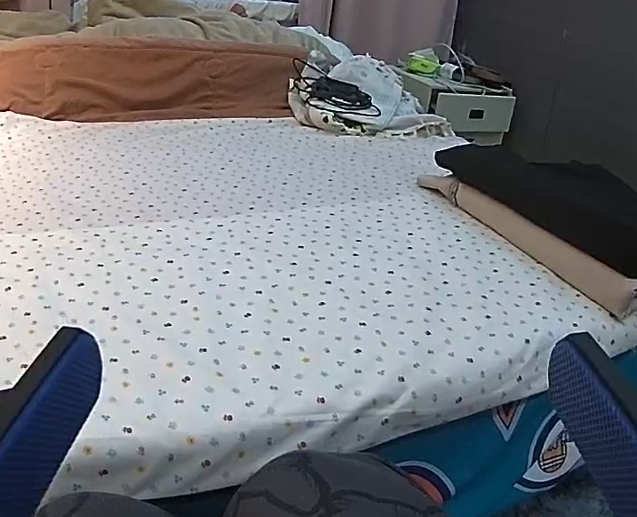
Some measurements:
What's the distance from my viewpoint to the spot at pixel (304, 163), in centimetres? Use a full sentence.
Looking through the camera, the spot at pixel (304, 163) is about 97.4 centimeters away.
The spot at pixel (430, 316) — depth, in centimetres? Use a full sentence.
The camera is separated from the spot at pixel (430, 316) by 58.3 centimeters.
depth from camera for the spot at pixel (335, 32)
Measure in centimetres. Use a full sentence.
The z-distance from the camera to the spot at pixel (335, 32) is 195.0 centimeters.
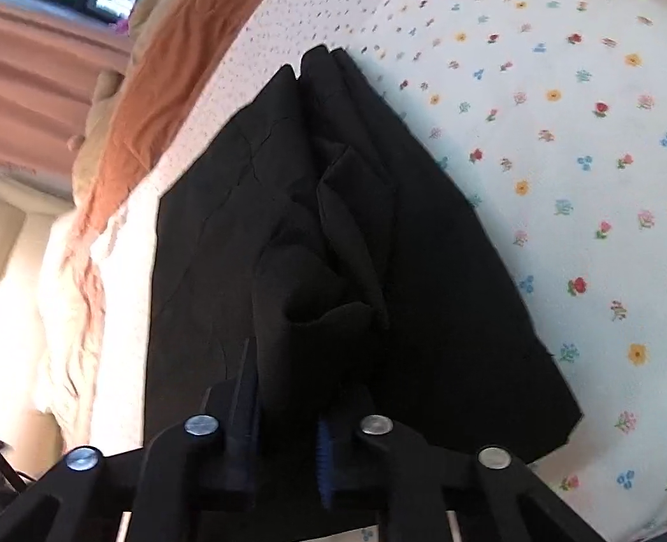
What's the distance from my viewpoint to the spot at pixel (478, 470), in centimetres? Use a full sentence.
Looking through the camera, the spot at pixel (478, 470) is about 6.9 centimeters away.
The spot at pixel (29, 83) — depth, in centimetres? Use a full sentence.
The camera is separated from the spot at pixel (29, 83) by 125.7 centimeters.
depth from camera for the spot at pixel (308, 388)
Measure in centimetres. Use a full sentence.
The z-distance from the camera to the spot at pixel (308, 388) is 9.1 centimeters.
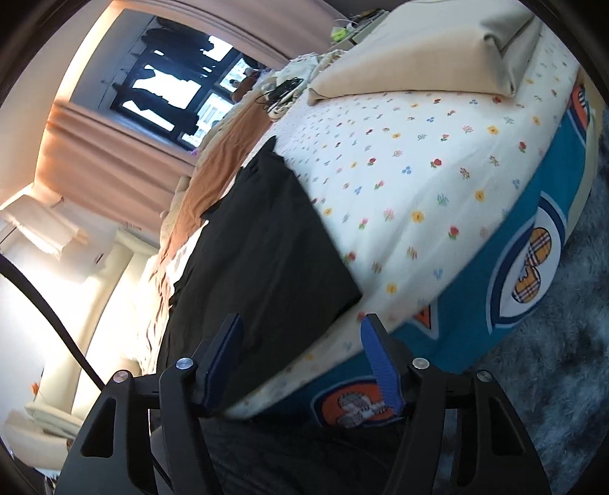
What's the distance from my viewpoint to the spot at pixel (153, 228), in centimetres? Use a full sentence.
Looking through the camera, the spot at pixel (153, 228) is about 187.2 centimeters away.
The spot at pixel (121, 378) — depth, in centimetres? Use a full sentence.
The camera is separated from the spot at pixel (121, 378) by 6.0 centimeters.
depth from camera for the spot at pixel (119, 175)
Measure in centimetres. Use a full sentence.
The z-distance from the camera to the spot at pixel (119, 175) is 148.6 centimeters.
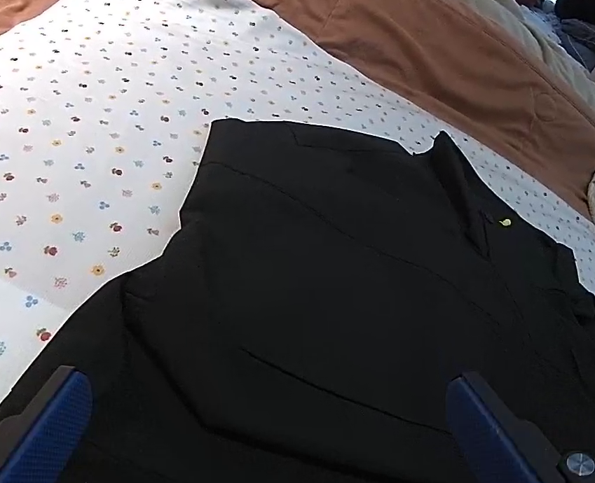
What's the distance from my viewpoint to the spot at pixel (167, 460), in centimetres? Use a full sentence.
Looking through the camera, the spot at pixel (167, 460) is about 15.2 centimeters away.
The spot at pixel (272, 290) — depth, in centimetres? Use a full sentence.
The camera is separated from the spot at pixel (272, 290) by 22.8 centimeters.
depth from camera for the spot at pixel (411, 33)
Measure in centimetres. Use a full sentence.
The z-distance from the camera to the spot at pixel (411, 33) is 56.7 centimeters.
